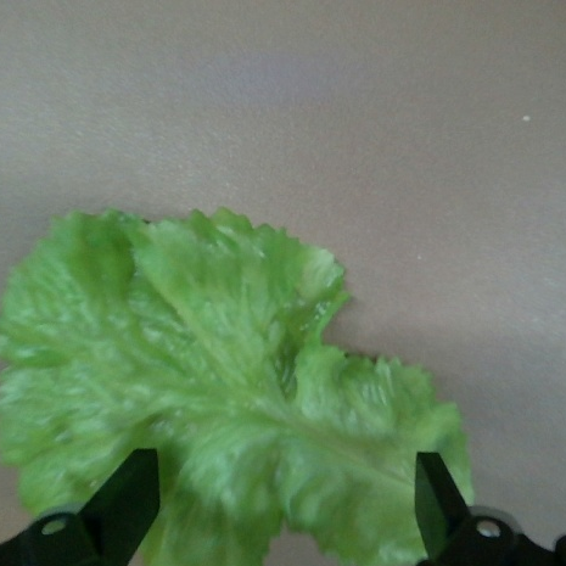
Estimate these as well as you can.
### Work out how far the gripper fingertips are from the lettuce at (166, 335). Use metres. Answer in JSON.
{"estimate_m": 0.063}

